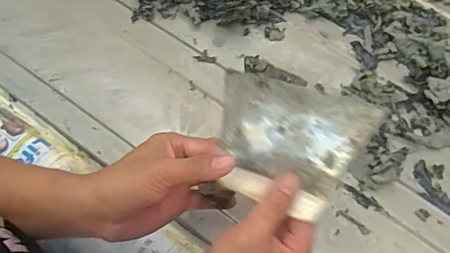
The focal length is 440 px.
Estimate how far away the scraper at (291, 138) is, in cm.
36.1
